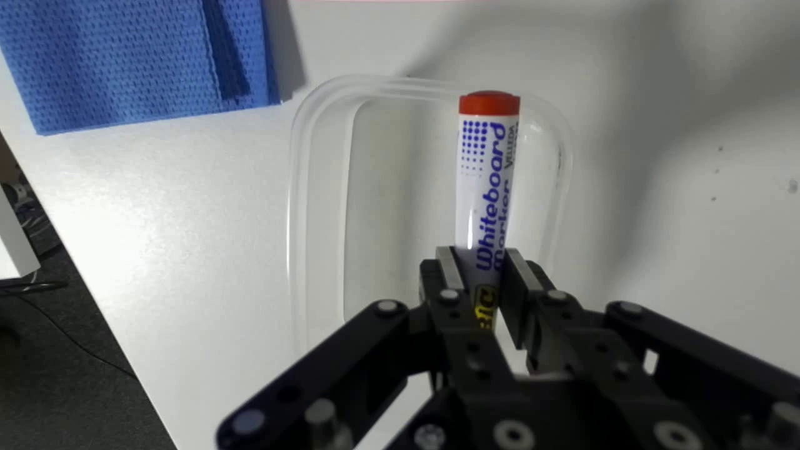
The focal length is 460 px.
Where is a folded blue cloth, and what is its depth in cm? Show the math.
Location: (137, 62)
Edge pixels: (9, 67), (272, 67)
Size in pixels = 272 − 9 = 263 px
Real size ≈ 12.5 cm
Depth = focal length × real size / size in pixels = 460 × 12.5 / 263 = 21.9 cm
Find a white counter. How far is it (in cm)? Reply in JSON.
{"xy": [207, 249], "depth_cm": 26.7}
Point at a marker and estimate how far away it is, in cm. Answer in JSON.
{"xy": [484, 169], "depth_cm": 14.6}
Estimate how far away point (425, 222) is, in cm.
25.1
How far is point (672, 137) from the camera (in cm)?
22.2
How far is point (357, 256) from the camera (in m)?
0.262
